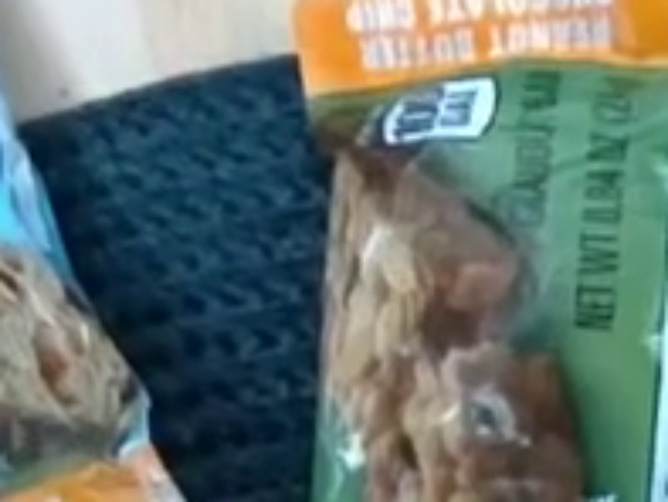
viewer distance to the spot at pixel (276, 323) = 0.122 metres
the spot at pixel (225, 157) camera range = 0.125 metres
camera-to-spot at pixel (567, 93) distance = 0.099 metres
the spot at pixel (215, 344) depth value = 0.123 metres
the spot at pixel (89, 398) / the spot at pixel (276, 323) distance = 0.023 metres
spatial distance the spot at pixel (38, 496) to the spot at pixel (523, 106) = 0.061 metres
